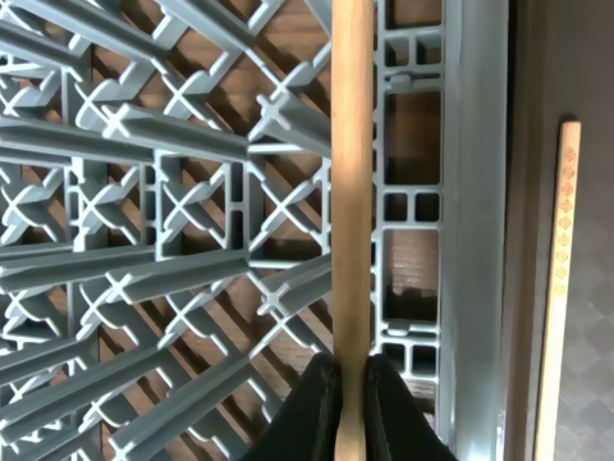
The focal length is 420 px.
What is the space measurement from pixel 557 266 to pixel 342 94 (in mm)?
142

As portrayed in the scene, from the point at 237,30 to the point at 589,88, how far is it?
15.4 cm

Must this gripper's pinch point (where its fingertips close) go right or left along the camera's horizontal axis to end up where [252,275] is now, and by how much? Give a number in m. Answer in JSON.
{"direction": "left", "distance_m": 0.033}

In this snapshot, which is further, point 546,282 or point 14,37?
point 14,37

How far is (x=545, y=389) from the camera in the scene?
173mm

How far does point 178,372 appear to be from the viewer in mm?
228

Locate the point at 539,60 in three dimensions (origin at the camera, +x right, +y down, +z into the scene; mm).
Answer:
(99, -72, 168)

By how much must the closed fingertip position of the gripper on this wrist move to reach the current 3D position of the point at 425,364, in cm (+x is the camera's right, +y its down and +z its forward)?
(4.5, 2.5, 8.6)

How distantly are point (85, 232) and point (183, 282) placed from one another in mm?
109

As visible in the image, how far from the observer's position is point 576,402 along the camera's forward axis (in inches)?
6.65

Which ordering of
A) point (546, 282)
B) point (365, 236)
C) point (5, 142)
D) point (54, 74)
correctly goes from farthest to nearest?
point (54, 74), point (546, 282), point (5, 142), point (365, 236)

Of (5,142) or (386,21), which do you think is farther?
(386,21)

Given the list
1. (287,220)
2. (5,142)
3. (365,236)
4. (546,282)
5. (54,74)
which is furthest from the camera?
(54,74)

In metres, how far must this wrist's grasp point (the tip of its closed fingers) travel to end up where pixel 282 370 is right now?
0.13

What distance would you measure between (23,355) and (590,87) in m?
0.29

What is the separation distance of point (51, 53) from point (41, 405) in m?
0.17

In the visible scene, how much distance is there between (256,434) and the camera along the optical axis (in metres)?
0.23

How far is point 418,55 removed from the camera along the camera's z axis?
6.82 inches

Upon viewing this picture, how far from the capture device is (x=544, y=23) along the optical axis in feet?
0.55

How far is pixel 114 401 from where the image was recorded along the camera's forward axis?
0.762ft

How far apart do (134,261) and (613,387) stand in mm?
223

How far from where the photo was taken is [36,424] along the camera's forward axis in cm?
16.1

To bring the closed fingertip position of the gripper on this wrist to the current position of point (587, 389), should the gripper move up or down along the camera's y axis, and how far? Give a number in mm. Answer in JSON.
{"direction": "down", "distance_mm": 35}

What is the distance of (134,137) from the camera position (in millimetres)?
134

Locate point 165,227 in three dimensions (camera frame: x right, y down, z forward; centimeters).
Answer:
(-7.0, -0.2, 21.4)

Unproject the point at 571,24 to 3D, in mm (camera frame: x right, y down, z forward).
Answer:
(111, -86, 163)

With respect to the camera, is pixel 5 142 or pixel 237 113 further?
pixel 237 113
